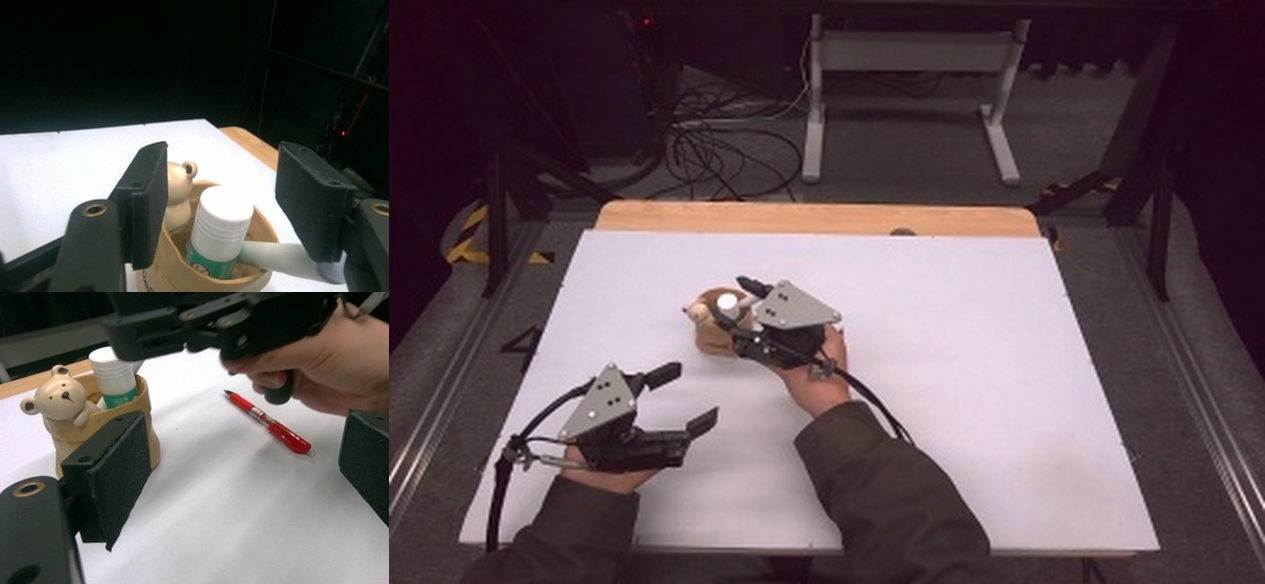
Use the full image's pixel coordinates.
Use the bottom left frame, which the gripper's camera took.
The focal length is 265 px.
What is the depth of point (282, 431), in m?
0.274
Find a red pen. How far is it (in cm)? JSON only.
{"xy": [270, 421], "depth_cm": 28.7}
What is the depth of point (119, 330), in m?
0.138
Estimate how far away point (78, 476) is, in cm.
7.0
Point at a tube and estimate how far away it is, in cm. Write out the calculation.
Location: (112, 373)
Opposite edges: (105, 347), (125, 403)
Apparent size = √((125 − 105)² + (403 − 347)²) = 59 px
Physical size ≈ 4.0 cm
Distance = focal length × physical size ÷ apparent size = 265 × 4.0 ÷ 59 = 18.0 cm
